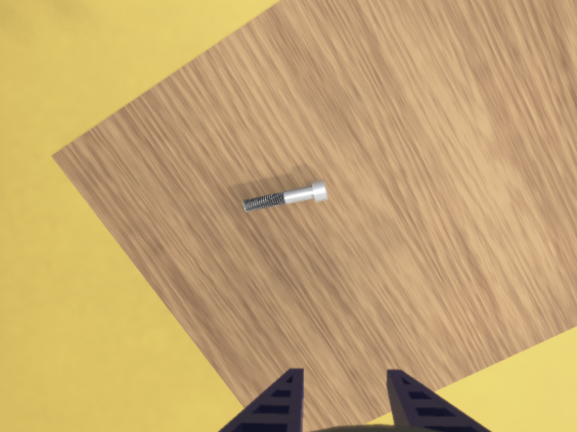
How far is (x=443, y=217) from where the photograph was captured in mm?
243

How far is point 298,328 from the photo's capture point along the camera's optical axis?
10.59 inches

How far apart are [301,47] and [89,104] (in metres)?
0.124

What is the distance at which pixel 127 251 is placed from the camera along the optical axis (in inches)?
10.19

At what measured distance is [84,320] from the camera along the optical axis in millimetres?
275

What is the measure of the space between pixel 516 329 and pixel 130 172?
26.1 centimetres

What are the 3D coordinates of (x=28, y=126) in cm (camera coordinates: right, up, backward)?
(-15.0, 5.2, -24.0)

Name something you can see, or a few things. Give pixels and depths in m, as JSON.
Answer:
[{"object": "bolt", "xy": [289, 196], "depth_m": 0.233}]

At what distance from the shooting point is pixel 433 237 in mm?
247

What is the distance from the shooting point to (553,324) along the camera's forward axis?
25.9 centimetres

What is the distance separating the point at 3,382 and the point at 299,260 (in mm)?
228

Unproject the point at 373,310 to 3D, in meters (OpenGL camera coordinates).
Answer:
(0.055, -0.061, -0.263)

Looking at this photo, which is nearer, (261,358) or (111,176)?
(111,176)

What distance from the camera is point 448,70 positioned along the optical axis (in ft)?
0.720

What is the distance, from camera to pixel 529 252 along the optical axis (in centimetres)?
24.7

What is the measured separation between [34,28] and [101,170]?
82mm

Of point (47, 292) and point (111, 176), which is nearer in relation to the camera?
point (111, 176)
